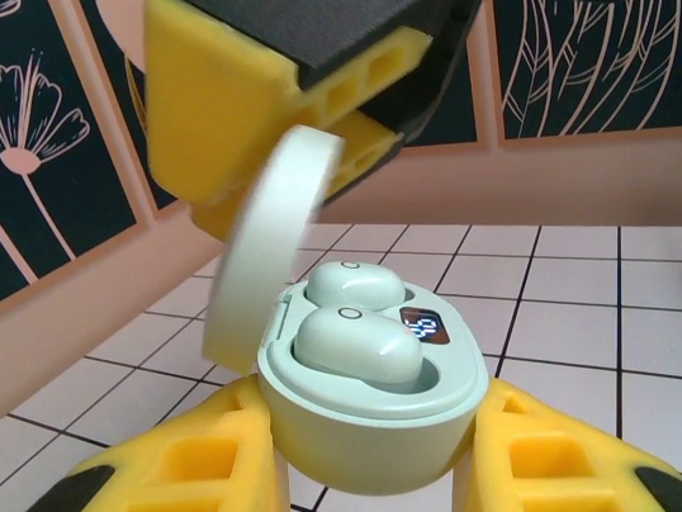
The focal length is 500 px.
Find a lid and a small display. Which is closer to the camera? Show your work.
Lid: pixel (288, 193), depth ≈ 7.0 cm
Small display: pixel (426, 323), depth ≈ 9.3 cm
Comparison: 7.0 < 9.3
Answer: lid
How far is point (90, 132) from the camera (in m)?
0.66
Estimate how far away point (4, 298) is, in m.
0.56
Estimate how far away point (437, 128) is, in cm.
78.2
